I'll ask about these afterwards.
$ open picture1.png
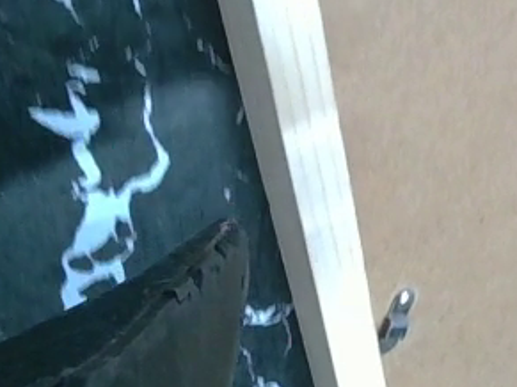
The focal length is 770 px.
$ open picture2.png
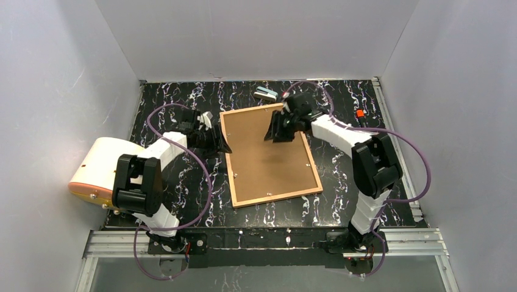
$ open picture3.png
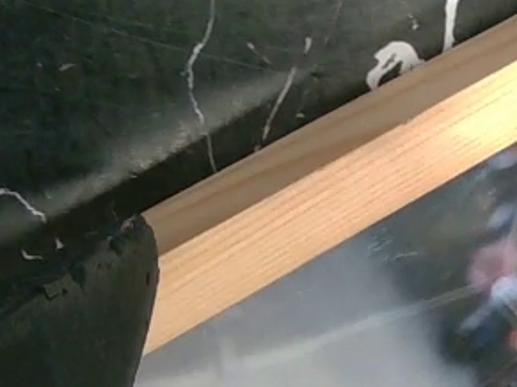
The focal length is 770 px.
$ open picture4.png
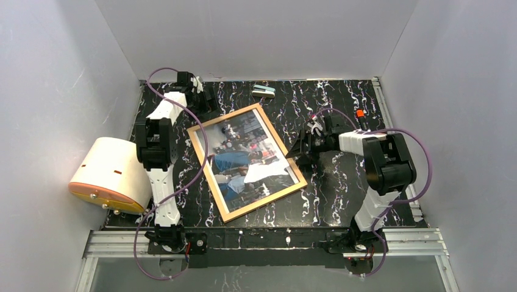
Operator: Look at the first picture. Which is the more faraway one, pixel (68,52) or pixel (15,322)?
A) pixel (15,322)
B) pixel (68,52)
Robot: A)
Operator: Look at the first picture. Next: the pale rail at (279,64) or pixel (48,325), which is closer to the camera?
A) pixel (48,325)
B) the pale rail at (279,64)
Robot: A)
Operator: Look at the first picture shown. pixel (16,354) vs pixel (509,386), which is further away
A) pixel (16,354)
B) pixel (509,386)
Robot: B)
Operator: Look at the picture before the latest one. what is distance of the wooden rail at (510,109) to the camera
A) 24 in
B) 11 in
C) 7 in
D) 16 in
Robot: C)
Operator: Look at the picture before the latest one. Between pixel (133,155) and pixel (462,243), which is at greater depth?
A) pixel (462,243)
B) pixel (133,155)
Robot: A)
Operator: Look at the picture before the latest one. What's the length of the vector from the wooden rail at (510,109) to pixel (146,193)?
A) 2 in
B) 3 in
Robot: B)
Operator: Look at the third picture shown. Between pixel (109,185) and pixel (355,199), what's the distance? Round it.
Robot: 2 in.
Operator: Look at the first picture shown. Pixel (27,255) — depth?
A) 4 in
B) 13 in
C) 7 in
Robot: C)
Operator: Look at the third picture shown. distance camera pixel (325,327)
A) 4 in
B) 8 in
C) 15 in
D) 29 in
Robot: B)
